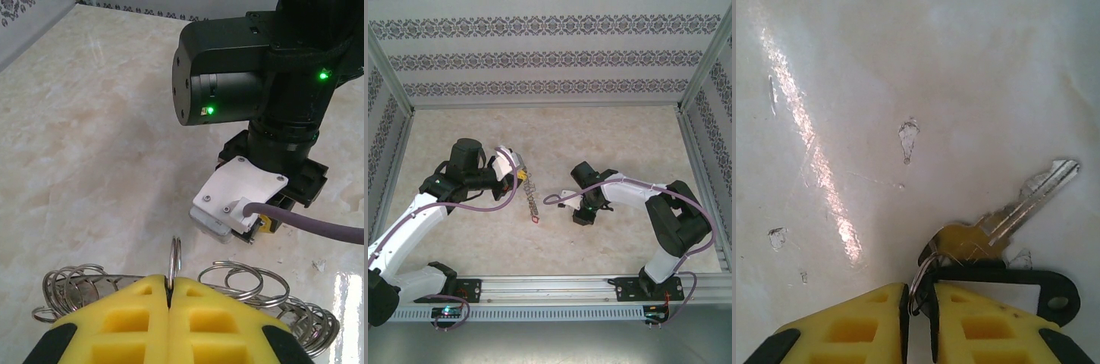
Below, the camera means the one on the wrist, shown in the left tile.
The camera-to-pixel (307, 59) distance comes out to 7.5 inches.
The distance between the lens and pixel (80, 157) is 16.9 inches.
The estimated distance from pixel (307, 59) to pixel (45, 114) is 16.8 inches.
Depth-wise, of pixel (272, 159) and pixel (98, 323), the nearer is pixel (98, 323).
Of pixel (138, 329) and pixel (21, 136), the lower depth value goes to pixel (138, 329).
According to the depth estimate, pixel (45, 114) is 19.1 inches from the camera.
